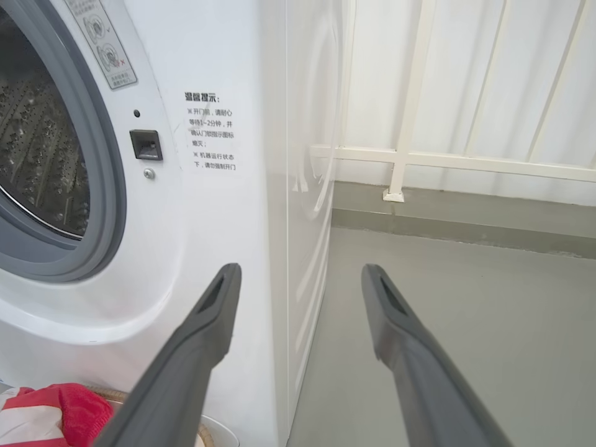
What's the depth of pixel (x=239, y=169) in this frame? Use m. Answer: 0.207 m
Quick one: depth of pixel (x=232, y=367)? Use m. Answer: 0.312 m
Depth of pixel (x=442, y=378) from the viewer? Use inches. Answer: 2.5 in
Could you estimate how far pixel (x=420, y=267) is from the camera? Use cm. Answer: 91.9 cm
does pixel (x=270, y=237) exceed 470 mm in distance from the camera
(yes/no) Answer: no
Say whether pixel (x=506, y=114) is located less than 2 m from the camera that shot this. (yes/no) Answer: yes
